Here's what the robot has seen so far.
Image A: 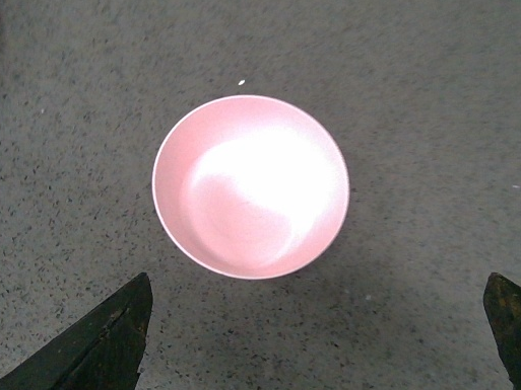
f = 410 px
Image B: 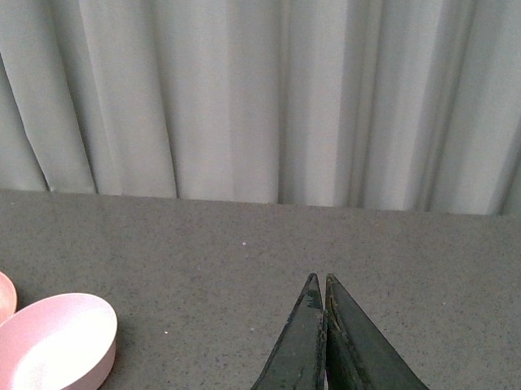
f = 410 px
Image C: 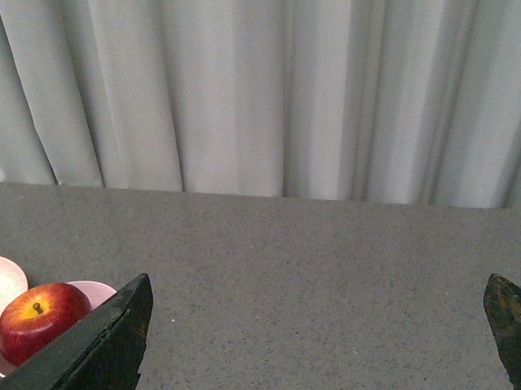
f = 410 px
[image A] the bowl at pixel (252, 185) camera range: 0.29 meters
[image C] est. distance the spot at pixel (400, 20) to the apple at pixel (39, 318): 0.57 meters
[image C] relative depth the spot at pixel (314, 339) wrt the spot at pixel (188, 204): -0.24 meters
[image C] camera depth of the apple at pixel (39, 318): 0.36 meters
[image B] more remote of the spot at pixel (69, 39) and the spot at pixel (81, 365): The spot at pixel (69, 39)
